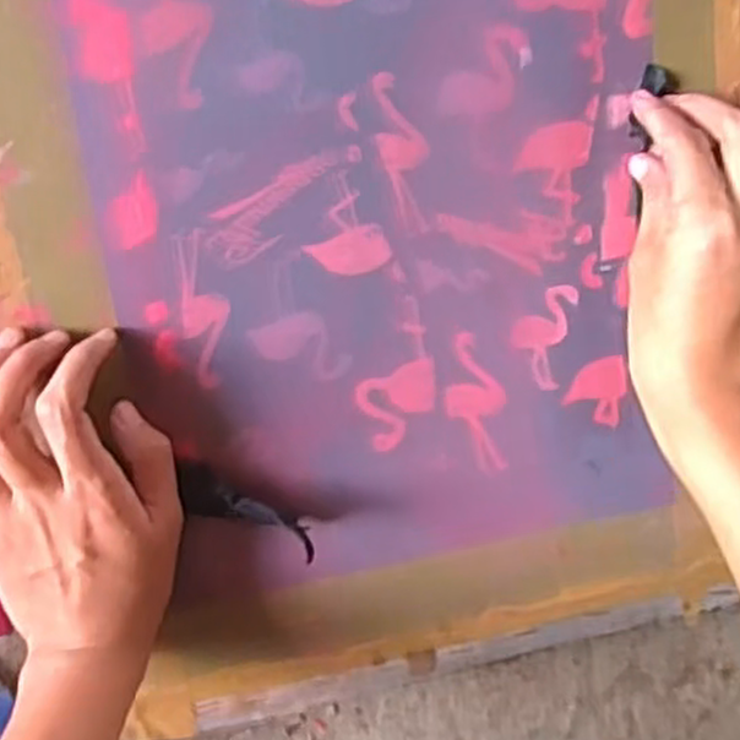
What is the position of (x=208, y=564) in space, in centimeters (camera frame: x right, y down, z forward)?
(-7.1, 8.2, 40.9)

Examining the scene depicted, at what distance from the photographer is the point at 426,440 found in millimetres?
417

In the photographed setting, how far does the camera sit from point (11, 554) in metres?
0.369

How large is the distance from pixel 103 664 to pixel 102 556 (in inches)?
1.52

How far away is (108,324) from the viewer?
37.0cm

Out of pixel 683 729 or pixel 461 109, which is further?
pixel 683 729

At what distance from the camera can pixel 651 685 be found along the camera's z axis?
0.505 m

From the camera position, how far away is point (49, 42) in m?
0.332

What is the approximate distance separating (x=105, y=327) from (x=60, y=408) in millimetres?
43

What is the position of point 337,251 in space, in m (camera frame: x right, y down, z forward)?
(-0.014, -0.050, 0.381)

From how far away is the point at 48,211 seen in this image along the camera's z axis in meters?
0.352

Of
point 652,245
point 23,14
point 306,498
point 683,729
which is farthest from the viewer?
point 683,729

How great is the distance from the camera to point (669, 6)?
377 mm

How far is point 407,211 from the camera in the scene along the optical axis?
38.1 centimetres

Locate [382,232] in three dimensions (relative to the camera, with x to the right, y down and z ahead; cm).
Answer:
(0.5, -5.8, 38.2)

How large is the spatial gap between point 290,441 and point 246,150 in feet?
0.414

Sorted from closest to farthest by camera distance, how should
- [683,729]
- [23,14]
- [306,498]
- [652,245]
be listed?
[23,14] < [652,245] < [306,498] < [683,729]

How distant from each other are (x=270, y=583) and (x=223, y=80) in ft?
0.712

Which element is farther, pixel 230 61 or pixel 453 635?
pixel 453 635

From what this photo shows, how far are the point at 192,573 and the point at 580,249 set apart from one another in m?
0.219

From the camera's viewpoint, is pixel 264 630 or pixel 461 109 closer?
pixel 461 109

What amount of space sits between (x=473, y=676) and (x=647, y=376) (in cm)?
20.7

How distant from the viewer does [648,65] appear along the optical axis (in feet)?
1.259
